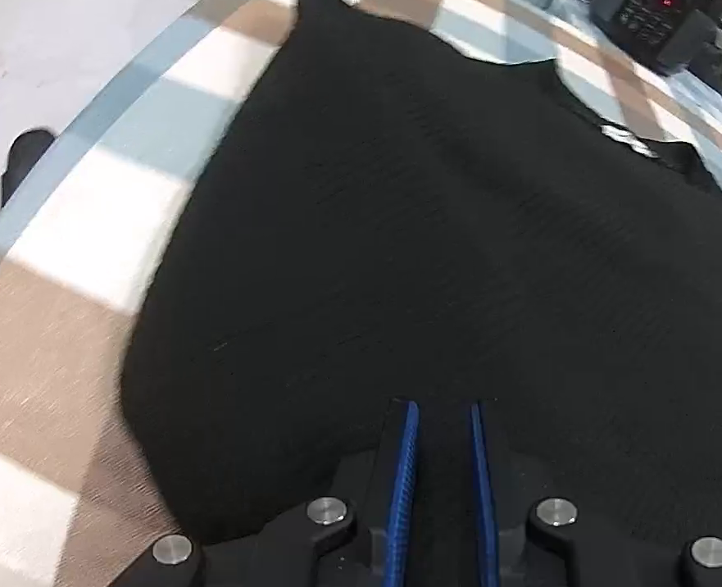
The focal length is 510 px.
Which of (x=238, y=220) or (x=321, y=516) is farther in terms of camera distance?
(x=238, y=220)

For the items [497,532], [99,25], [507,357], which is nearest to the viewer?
[497,532]

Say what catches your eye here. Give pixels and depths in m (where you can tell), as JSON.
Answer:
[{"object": "worktop", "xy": [51, 357], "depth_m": 0.169}, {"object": "plain black knit garment", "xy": [475, 275]}]

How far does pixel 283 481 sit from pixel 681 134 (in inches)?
21.76

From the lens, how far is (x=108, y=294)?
189 mm

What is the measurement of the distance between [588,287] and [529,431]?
0.089 metres

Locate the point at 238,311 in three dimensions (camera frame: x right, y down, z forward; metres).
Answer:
(-0.042, 0.006, 0.170)

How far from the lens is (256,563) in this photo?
67 millimetres

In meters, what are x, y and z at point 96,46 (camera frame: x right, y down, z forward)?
(-0.748, -0.650, 1.120)

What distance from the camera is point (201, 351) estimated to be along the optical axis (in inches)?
6.19

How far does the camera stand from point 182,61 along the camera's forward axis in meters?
0.263

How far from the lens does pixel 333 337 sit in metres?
0.178

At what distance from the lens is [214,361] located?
15.7 cm

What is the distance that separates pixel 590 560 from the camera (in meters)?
0.060

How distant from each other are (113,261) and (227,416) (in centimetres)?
9.3

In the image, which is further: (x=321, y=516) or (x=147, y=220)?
(x=147, y=220)

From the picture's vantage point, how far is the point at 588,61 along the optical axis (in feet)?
1.556

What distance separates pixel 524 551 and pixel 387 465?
33mm
